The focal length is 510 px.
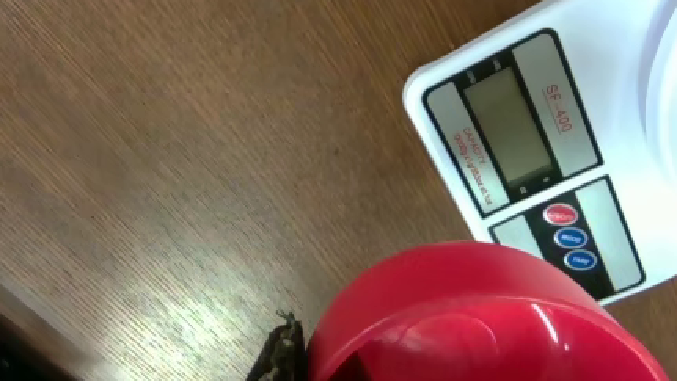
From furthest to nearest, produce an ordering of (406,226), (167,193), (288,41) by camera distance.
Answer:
(406,226)
(167,193)
(288,41)

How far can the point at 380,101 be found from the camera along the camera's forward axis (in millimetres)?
220

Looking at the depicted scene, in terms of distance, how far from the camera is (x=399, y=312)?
0.075m

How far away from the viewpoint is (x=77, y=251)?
0.764 feet

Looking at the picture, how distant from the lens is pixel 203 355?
0.268 metres

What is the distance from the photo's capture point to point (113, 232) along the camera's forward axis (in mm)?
231

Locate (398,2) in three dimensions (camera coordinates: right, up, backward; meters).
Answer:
(0.024, 0.076, -0.203)

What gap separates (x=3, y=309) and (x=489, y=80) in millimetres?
247

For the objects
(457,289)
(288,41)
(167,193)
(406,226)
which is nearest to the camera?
(457,289)

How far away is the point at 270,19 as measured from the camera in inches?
7.87

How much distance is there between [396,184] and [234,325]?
11.0 cm

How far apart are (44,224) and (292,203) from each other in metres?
0.112

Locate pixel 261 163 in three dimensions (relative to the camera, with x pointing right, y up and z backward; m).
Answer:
(-0.034, 0.012, -0.226)

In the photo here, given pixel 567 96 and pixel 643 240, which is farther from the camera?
pixel 643 240

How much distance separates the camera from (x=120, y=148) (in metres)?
0.214

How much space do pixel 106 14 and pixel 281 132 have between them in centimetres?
8.3

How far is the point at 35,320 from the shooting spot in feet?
0.807

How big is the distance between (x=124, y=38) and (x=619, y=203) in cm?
22.3

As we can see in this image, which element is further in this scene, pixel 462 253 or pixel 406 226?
pixel 406 226

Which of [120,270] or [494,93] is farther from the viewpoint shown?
[120,270]

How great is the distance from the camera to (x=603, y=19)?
0.193m

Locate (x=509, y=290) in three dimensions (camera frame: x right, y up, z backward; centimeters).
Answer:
(2.5, -1.5, -7.5)
